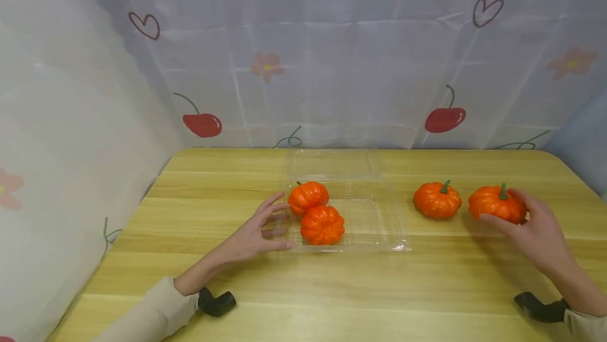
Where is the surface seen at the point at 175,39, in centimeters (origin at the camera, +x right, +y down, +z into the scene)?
(-24.8, -28.4, 47.0)

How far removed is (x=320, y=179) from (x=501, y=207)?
0.340 m

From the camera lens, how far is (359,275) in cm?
41.9

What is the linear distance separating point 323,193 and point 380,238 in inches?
5.62

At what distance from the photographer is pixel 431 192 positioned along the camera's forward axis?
1.567ft

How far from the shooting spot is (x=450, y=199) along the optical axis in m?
0.461

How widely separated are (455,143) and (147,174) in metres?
0.778

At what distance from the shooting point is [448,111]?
57.0cm

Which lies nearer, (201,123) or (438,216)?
(438,216)

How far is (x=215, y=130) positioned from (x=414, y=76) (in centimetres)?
50.0

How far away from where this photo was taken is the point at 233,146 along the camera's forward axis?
0.683m

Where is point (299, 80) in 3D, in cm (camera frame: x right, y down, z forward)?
(-0.9, -22.2, 53.3)

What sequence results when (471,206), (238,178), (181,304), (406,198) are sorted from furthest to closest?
1. (238,178)
2. (406,198)
3. (471,206)
4. (181,304)

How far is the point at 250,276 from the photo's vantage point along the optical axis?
1.422 feet

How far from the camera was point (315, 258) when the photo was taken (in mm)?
449

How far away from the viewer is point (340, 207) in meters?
0.515

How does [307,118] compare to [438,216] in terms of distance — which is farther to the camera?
[307,118]

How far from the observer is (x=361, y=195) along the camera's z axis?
53.3cm

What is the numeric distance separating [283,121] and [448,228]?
1.476 feet

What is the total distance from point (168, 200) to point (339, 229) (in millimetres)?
404

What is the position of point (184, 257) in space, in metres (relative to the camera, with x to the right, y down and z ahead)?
(-0.220, 0.177, 0.452)

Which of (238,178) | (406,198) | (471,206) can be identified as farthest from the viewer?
(238,178)
